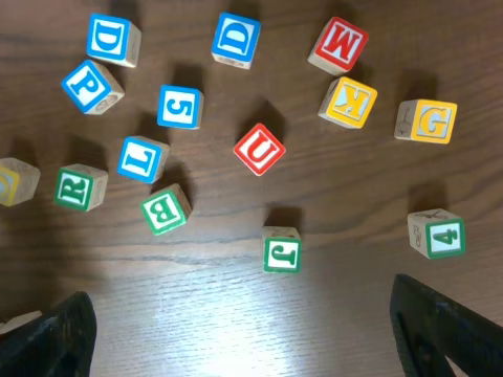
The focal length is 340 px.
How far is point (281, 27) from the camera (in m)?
0.275
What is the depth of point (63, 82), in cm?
25.8
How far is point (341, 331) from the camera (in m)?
0.318
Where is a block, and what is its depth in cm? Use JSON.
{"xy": [9, 177], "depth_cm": 27.2}
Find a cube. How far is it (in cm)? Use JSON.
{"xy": [436, 226], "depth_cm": 26.6}
